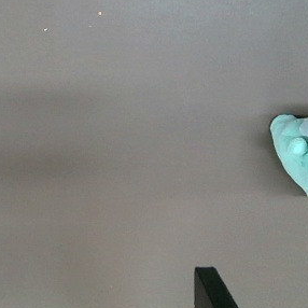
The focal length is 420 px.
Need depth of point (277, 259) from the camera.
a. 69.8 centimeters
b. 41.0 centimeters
a. 69.8 centimeters
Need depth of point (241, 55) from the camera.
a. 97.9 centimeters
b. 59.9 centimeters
b. 59.9 centimeters
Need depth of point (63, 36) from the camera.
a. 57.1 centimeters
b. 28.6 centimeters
a. 57.1 centimeters
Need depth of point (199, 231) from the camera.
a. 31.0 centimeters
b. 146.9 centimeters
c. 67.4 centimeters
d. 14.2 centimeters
c. 67.4 centimeters
